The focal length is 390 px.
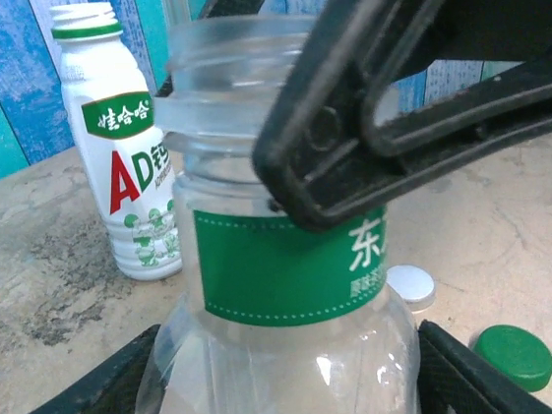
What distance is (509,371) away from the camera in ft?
0.681

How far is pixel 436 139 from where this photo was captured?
0.051m

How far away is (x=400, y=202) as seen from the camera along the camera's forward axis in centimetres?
38.8

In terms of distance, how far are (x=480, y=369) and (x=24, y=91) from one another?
653 millimetres

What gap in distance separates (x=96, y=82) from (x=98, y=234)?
0.192 m

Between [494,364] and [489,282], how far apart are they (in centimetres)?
8.4

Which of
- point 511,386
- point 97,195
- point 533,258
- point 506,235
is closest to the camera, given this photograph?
point 511,386

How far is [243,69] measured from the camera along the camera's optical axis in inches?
2.39

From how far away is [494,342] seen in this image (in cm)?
22.3

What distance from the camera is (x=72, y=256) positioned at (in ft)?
1.174

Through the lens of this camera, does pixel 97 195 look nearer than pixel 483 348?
No

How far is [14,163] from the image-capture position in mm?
553

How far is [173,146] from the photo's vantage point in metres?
0.065

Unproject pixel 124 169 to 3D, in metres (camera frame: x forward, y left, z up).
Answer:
(0.263, 0.102, 0.025)

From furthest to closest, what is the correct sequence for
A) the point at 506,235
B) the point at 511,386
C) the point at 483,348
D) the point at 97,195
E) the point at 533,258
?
the point at 506,235
the point at 533,258
the point at 97,195
the point at 483,348
the point at 511,386

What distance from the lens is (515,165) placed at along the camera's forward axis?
1.425ft

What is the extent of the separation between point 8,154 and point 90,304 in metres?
0.367

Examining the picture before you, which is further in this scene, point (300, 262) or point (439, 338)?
point (439, 338)

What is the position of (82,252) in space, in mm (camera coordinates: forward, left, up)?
(361, 180, -42)

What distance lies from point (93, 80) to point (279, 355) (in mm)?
230

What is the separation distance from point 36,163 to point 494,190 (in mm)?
598

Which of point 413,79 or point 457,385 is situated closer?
point 457,385

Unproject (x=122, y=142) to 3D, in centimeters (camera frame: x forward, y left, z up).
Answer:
(25.5, 10.0, 4.2)
